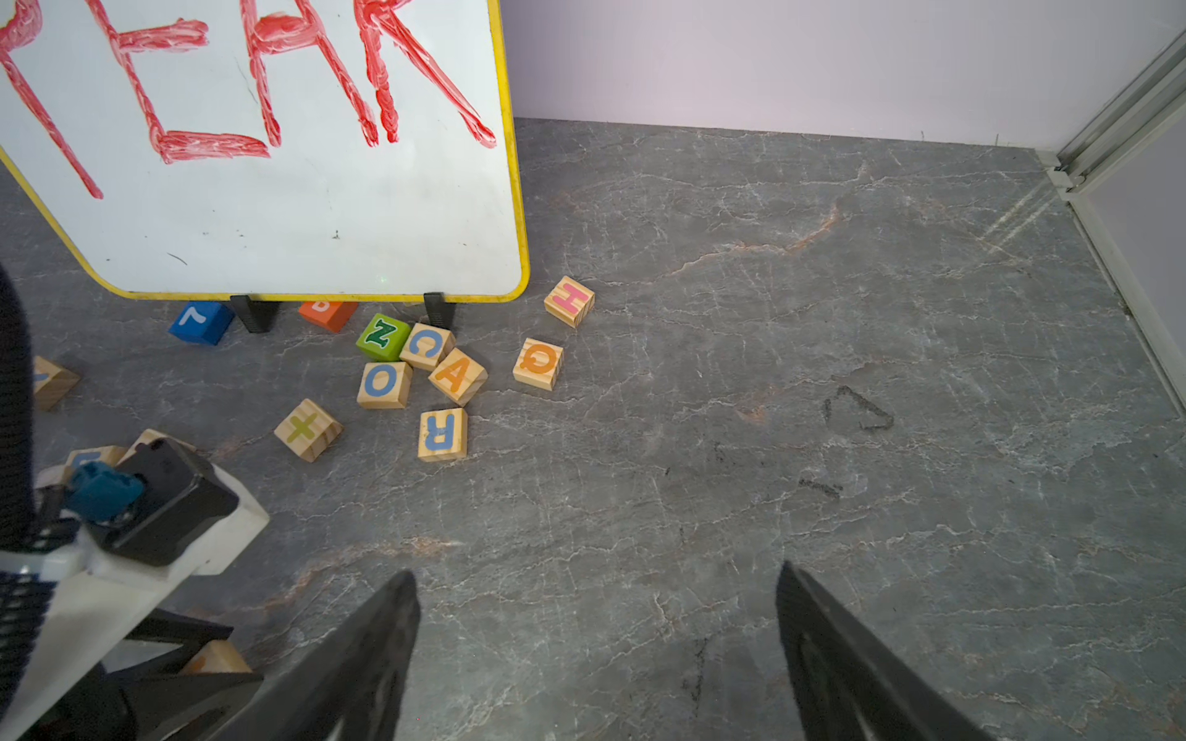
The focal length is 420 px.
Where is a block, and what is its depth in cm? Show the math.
Position in the image: (458, 376)
Opposite edges: (441, 361), (476, 390)
Span in the image = √((476 − 441)² + (390 − 361)²) = 45 px
Actual span ≈ 3.4 cm
Distance = focal length × actual span ÷ span in the image = 420 × 3.4 ÷ 45 = 31.7 cm
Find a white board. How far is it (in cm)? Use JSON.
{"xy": [288, 211], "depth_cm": 29.3}
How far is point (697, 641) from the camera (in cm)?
24.5
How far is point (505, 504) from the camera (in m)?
0.281
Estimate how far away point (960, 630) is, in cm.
24.5
